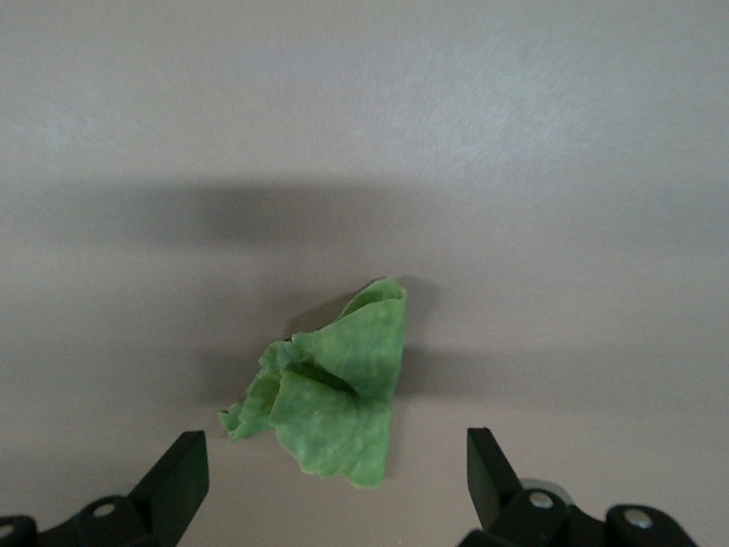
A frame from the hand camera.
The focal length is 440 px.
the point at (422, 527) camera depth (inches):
10.4
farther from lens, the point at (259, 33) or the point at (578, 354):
point at (578, 354)
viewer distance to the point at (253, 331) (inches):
9.2
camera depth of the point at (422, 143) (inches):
8.1
